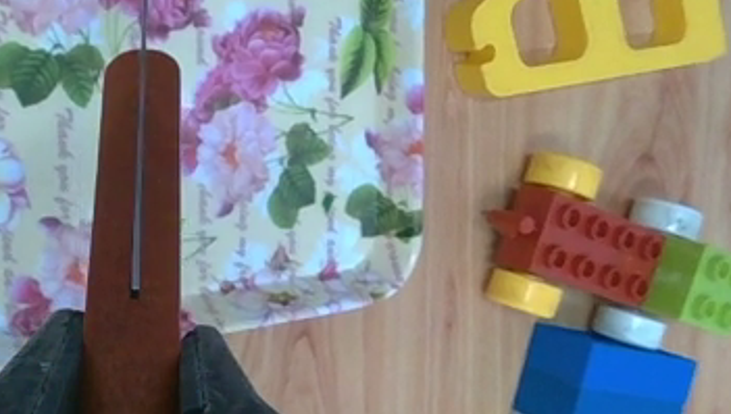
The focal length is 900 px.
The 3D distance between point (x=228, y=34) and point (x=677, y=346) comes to 27.4cm.
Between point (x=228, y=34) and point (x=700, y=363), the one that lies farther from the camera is point (x=700, y=363).
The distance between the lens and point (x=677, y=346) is 45.4cm.
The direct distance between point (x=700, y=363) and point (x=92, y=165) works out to 32.1cm.
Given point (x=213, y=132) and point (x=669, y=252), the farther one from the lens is point (x=669, y=252).
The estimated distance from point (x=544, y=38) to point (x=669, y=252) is 9.9cm.
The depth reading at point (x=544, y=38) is 37.9cm.
